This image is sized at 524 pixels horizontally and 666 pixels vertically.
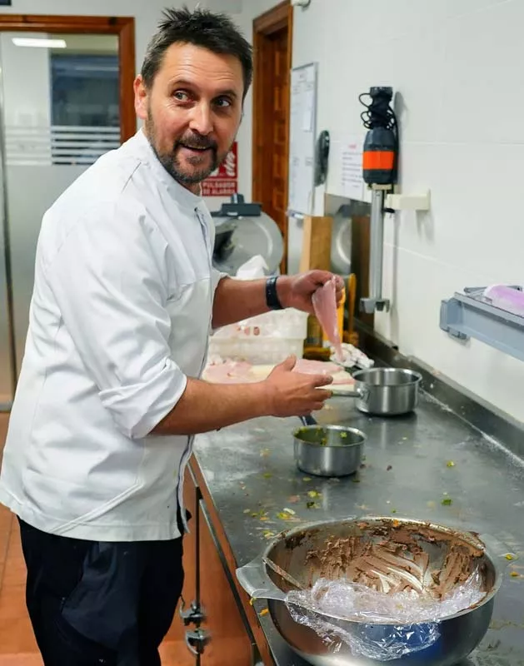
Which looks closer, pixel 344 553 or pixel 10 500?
pixel 344 553

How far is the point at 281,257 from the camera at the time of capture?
2979 mm

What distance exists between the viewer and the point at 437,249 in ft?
6.77

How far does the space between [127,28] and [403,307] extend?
252 cm

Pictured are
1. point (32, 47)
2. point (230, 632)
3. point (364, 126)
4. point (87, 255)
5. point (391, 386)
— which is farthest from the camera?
point (32, 47)

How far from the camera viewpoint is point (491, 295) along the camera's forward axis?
1475 mm

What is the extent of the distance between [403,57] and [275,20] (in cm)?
158

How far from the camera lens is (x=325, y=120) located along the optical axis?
2.99m

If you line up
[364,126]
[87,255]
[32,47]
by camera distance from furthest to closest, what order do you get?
[32,47]
[364,126]
[87,255]

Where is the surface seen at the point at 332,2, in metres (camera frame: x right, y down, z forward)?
(0.24, -1.14, 2.84)

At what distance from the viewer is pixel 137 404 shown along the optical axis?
1.17 metres

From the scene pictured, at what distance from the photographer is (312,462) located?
5.19 feet

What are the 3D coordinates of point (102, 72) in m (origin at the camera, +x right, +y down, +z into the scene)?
(-0.81, -1.33, 4.19)

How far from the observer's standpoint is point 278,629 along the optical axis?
3.20 feet

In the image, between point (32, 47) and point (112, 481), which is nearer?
point (112, 481)

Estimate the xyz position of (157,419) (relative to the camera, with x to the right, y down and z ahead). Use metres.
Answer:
(-0.15, 0.12, 1.19)

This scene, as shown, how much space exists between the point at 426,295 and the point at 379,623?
4.48 ft

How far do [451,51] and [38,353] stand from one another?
1.22m

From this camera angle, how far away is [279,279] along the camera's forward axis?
70.0 inches

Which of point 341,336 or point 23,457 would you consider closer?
point 23,457

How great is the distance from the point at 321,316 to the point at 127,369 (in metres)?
0.69

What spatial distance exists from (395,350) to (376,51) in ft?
2.93

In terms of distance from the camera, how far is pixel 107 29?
4.10 metres
